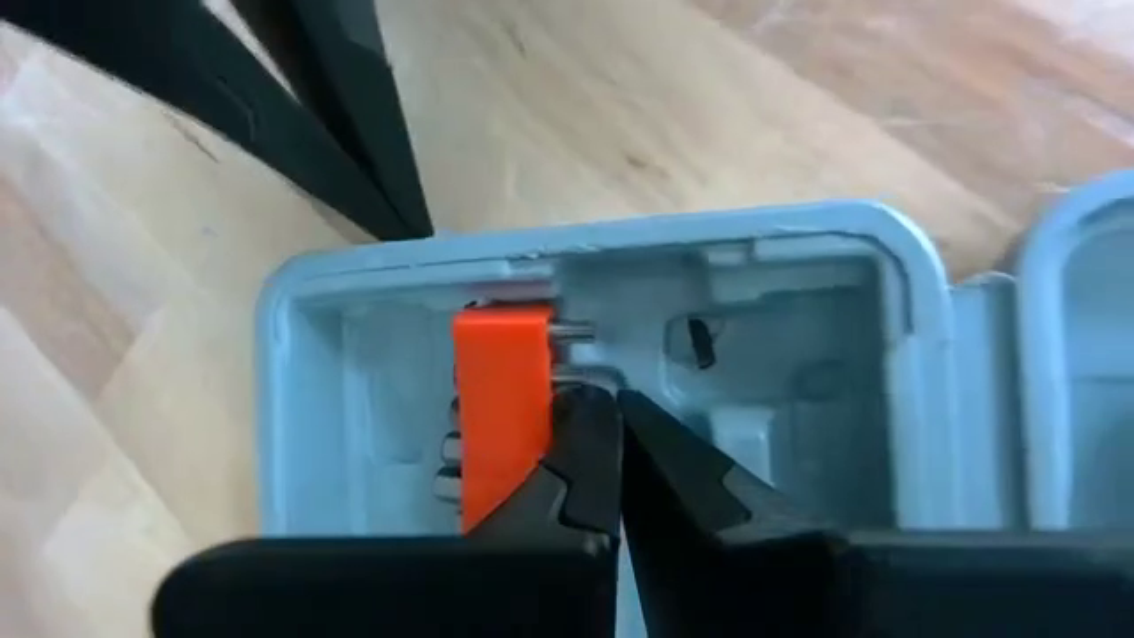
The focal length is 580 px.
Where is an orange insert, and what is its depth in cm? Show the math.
Position in the image: (502, 342)
Edges: (459, 420), (550, 420)
Span in pixels = 550 - 459 = 91 px
Actual span ≈ 1.7 cm
Distance from the camera = focal length × actual span / span in pixels = 580 × 1.7 / 91 = 10.8 cm
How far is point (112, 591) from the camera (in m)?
0.159
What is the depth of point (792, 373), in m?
0.104
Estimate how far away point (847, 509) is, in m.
0.102
